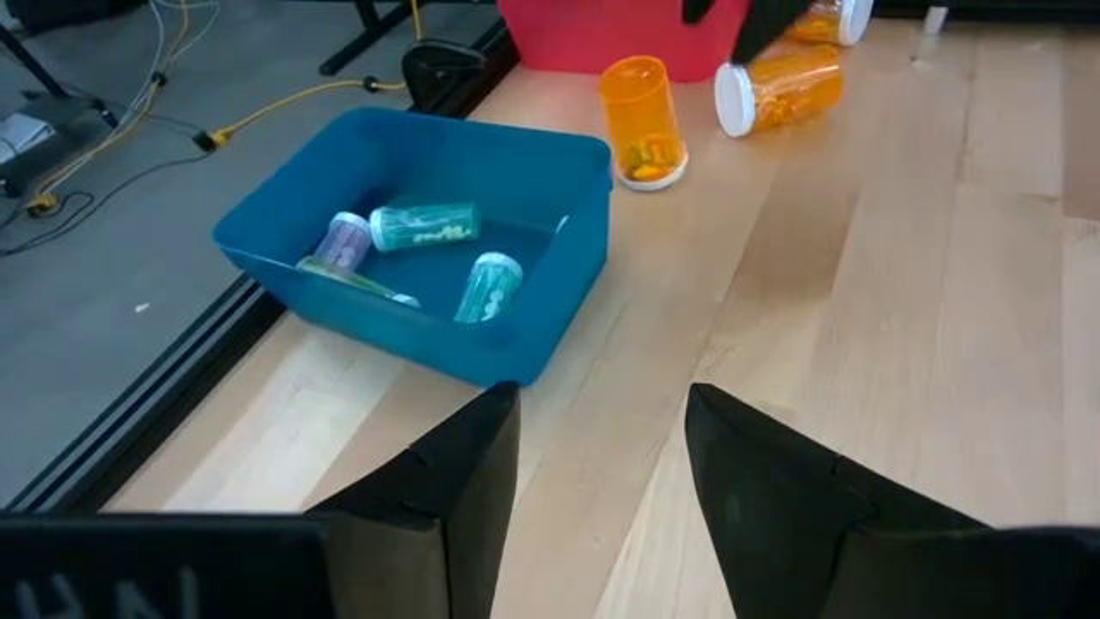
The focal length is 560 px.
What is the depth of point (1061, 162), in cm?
30.6
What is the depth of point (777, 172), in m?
0.34
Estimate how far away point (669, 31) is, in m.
0.39
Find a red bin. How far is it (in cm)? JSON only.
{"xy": [574, 35], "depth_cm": 42.9}
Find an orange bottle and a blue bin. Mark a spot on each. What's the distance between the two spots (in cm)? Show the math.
Orange bottle: at (636, 93), depth ≈ 32.2 cm
Blue bin: at (387, 157), depth ≈ 36.1 cm
Offset across the image ≈ 15.8 cm
Depth offset = 36.1 - 32.2 = 3.9 cm
Distance = √(offset across the image² + depth offset²) = √(15.8² + 3.9²) = 16.3 cm
